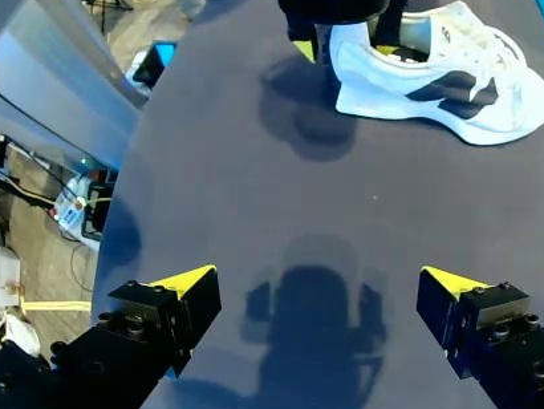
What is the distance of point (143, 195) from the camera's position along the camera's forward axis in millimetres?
312

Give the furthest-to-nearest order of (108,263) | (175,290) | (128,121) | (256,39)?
(128,121), (256,39), (108,263), (175,290)

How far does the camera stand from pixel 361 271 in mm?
251

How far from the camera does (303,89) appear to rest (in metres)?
0.301

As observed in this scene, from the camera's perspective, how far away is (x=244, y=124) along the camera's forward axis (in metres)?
0.305

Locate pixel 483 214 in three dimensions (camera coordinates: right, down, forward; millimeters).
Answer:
(221, 18, 234)

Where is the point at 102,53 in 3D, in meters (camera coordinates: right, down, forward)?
(-0.440, -0.344, 0.526)

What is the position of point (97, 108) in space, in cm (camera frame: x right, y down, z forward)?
(-41.6, -20.1, 53.0)

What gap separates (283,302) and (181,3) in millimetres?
1678

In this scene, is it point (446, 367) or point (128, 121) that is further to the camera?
point (128, 121)

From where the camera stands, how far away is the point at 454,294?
0.249 feet

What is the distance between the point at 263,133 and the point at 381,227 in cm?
15.9

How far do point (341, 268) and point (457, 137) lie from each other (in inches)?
7.64

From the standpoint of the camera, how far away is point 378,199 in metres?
0.261

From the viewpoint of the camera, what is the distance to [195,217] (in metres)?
0.294

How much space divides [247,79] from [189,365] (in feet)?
1.118

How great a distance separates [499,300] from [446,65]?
20.7cm

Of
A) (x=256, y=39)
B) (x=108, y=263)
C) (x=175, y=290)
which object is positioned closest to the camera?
(x=175, y=290)

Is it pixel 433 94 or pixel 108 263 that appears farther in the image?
pixel 108 263

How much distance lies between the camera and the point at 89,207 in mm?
842

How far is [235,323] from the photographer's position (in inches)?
10.40

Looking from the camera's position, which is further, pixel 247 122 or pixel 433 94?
pixel 247 122

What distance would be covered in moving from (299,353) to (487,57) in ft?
1.130
